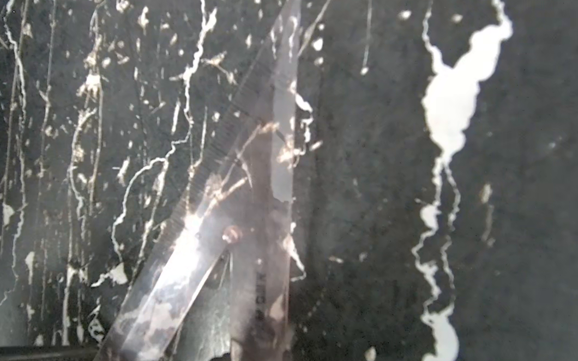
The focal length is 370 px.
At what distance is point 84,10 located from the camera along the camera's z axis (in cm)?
10.1

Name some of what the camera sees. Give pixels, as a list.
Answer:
- see-through ruler (276, 185)

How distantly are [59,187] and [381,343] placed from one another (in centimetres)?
9.9

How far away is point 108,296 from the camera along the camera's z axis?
0.10m

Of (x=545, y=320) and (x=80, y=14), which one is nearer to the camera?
(x=545, y=320)

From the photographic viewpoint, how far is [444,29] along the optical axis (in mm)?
78

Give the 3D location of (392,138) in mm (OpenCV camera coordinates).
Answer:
(22, -9, 82)

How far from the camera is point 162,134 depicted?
3.81 inches

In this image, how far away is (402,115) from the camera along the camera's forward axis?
8.1 cm

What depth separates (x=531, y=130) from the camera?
7.5 cm

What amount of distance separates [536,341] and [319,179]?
2.04 inches

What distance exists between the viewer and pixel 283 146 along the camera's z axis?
8.7 centimetres

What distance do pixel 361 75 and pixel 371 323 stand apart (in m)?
0.05

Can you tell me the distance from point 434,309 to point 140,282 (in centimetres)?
7.5

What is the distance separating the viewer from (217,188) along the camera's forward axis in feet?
0.30

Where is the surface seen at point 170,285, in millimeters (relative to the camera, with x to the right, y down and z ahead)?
(-32, 26, 97)
